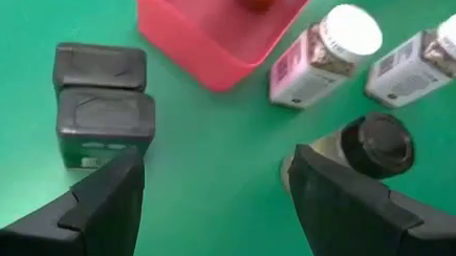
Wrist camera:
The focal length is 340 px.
1. Distance from the jaw tips to the dark grey boxes at (100, 109) along the approach axis? Use inches.
3.7 inches
2. Where's the dark grey boxes at (100, 109) relative to the claw, left or right?
left
